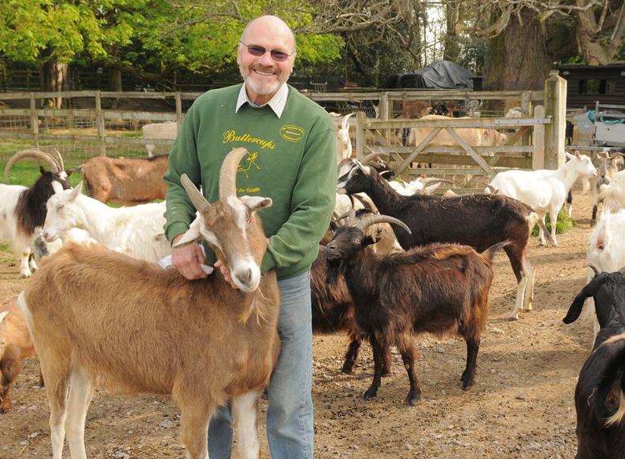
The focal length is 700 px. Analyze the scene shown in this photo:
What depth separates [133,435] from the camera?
4802mm

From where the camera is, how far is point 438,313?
5602 millimetres

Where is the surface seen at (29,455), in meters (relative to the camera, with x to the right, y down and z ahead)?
(-1.85, 1.48, 4.59)

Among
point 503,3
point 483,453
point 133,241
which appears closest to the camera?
point 483,453

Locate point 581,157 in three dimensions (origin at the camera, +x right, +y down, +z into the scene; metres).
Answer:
(4.29, -1.15, 11.06)

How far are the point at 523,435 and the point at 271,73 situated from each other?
3083mm

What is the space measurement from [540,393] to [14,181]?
12.5 meters

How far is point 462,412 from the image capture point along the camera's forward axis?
16.8 ft

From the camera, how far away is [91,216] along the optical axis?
728 cm

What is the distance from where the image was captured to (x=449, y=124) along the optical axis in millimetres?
11529

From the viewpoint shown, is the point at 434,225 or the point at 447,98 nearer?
the point at 434,225

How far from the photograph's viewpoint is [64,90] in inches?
1058

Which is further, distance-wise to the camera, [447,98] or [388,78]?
[388,78]

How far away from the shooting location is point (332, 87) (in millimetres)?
34153

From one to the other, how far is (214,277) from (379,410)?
2.38 metres

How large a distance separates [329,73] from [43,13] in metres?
18.4

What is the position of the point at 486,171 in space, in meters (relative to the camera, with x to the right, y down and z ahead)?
(2.87, -0.95, 11.45)

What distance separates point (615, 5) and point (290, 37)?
17653 mm

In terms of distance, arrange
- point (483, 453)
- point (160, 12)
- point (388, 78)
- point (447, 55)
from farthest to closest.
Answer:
1. point (447, 55)
2. point (388, 78)
3. point (160, 12)
4. point (483, 453)

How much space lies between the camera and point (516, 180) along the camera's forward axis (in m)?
9.70

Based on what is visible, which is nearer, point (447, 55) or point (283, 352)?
point (283, 352)

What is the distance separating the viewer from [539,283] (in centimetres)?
828

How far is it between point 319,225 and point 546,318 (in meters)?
4.66
